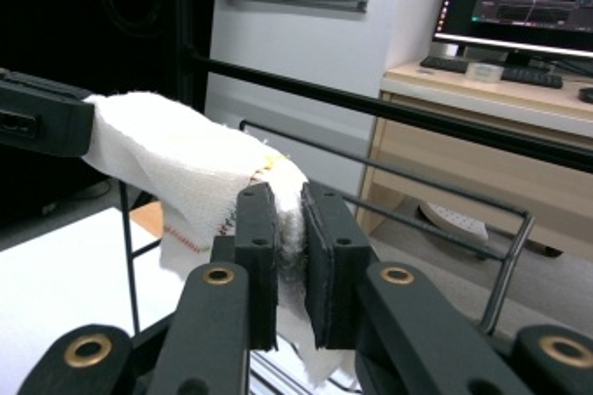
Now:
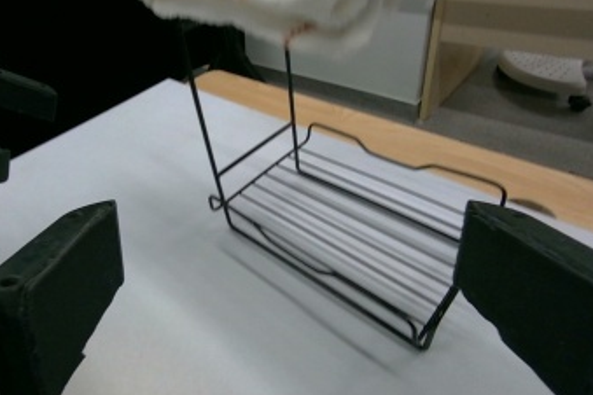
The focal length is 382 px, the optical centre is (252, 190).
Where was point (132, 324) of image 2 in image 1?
out of view
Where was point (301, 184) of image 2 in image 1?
hidden
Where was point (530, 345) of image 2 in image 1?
on the gripper
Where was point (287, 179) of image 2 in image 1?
hidden
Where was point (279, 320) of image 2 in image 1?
out of view
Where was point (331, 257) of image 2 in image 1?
out of view
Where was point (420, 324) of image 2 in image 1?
out of view
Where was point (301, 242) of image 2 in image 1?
out of view
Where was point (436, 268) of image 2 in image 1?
out of view
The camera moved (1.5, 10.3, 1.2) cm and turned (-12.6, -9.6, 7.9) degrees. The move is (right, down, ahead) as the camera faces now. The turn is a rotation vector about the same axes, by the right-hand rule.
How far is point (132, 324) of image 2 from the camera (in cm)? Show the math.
In image 1: out of view, so can't triangulate
Depth ≈ 30.7 cm
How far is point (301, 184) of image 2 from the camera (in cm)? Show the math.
In image 1: hidden, so can't triangulate
Depth ≈ 40.7 cm
